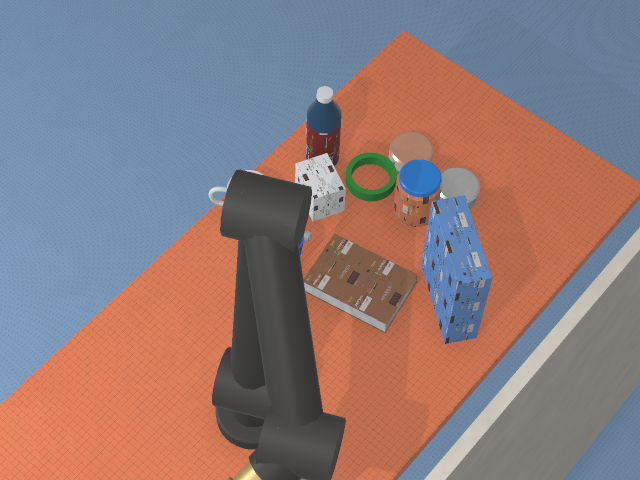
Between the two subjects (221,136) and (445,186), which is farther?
(221,136)

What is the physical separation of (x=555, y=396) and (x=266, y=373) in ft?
1.489

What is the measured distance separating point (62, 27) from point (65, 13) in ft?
0.171

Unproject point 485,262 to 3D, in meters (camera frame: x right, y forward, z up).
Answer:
(0.276, 2.160, -0.038)

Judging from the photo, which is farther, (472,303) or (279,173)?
(279,173)

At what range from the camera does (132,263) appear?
3.241 m

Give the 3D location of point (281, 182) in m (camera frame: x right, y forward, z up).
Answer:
(-0.055, 1.845, 0.082)

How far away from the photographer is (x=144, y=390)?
2261 millimetres

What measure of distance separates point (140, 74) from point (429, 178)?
1.417 meters

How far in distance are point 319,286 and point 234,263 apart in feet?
0.569

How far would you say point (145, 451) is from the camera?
220.2 centimetres

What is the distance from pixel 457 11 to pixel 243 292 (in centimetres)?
197.1

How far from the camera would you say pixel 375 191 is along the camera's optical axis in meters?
2.463

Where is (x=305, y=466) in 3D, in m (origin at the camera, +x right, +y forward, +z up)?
(-0.021, 1.843, -0.322)

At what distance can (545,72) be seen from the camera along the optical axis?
359.1cm

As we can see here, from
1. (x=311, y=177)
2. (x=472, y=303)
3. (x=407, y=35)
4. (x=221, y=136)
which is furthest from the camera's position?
(x=221, y=136)

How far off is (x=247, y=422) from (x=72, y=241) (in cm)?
124.3

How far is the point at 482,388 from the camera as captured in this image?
10.105ft

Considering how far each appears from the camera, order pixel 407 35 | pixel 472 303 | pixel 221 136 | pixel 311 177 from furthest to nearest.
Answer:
pixel 221 136 > pixel 407 35 > pixel 311 177 > pixel 472 303

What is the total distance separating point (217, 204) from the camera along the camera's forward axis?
244.1 centimetres

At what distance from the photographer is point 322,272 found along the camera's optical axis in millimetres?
2355

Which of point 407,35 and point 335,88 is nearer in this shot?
point 407,35

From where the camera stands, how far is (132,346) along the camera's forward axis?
230.6 centimetres
